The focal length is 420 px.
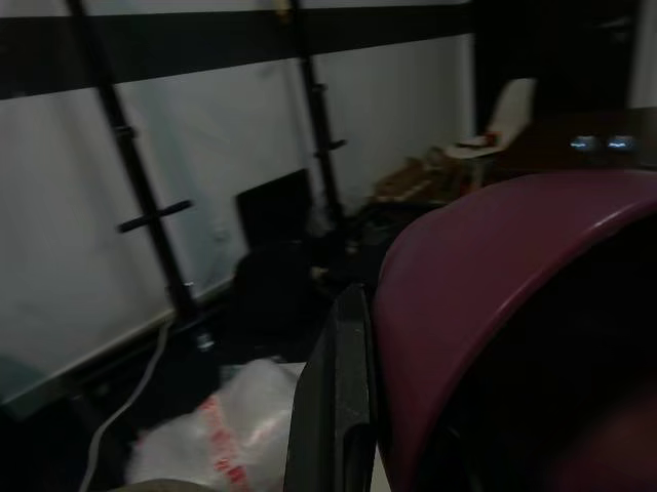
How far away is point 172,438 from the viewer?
91.5 centimetres

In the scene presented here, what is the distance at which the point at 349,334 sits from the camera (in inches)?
3.09

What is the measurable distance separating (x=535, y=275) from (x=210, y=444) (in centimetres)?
97.8

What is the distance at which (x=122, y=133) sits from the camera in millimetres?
1285

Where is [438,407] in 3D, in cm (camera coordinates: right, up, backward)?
(1.6, -2.3, -5.9)

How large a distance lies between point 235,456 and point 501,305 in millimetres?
939

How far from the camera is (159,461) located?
2.890 feet

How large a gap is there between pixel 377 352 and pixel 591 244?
1.50 inches

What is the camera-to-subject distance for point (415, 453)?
0.06 metres

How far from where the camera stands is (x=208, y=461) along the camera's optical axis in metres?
0.86

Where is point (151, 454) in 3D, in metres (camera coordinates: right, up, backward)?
(-0.373, -0.459, -0.896)

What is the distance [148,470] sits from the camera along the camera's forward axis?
34.39 inches

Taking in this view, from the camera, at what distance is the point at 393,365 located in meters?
0.07

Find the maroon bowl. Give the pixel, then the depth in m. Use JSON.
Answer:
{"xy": [494, 306], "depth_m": 0.059}

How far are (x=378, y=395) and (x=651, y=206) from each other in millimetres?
51
